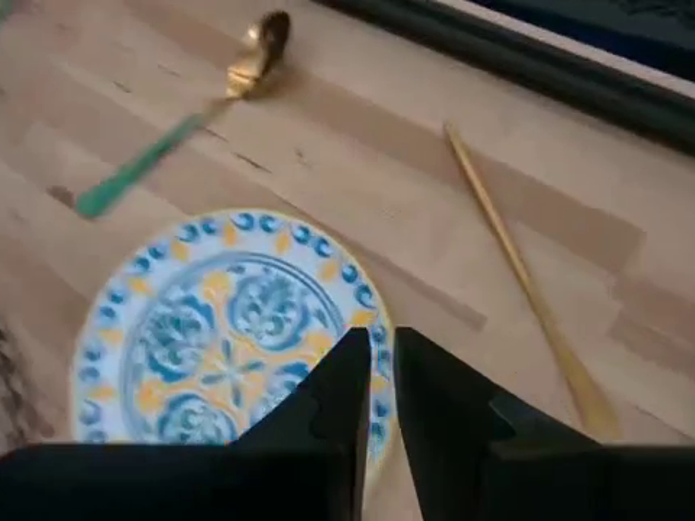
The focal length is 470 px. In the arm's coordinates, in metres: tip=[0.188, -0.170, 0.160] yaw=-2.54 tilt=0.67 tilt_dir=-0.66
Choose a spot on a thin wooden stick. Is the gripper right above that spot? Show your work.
Thin wooden stick: at (594, 405)
Where the gripper would land: (421, 376)
Gap right in the image ≈ 0.088 m
Gap up in the image ≈ -0.015 m
Image right, in the arm's axes = (cos(yaw), sin(yaw)) = (cos(-2.54), sin(-2.54)) = (-0.824, -0.566)
Image up, in the arm's axes = (-sin(yaw), cos(yaw)) = (0.566, -0.824)
Move = gap right × image right + gap up × image up = 0.088 × (-0.824, -0.566) + (-0.015) × (0.566, -0.824) = (-0.081, -0.037) m
Target = tip + move = (0.188, -0.170) + (-0.081, -0.037) = (0.107, -0.207) m
Length of the move = √((-0.081)² + (-0.037)²) = 0.089 m
Lined up (within 0.02 m)? 0.089 ≥ 0.02, so no
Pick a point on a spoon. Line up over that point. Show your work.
Spoon: at (252, 70)
Where the gripper would land: (421, 376)
Gap right in the image ≈ -0.102 m
Gap up in the image ≈ 0.201 m
Image right, in the arm's axes = (cos(yaw), sin(yaw)) = (cos(-2.54), sin(-2.54)) = (-0.824, -0.566)
Image up, in the arm's axes = (-sin(yaw), cos(yaw)) = (0.566, -0.824)
Move = gap right × image right + gap up × image up = -0.102 × (-0.824, -0.566) + 0.201 × (0.566, -0.824) = (0.198, -0.108) m
Target = tip + move = (0.188, -0.170) + (0.198, -0.108) = (0.386, -0.278) m
Length of the move = √(0.198² + (-0.108)²) = 0.226 m
Already lined up (within 0.02 m)? 0.226 ≥ 0.02, so no
